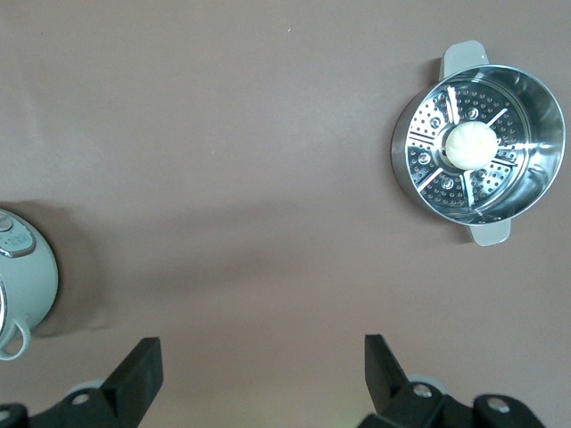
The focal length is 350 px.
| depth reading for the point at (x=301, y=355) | 651 millimetres |
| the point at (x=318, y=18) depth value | 551 millimetres |
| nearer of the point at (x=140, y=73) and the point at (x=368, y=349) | the point at (x=368, y=349) |
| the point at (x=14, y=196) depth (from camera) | 610 millimetres |
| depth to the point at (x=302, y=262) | 621 millimetres |
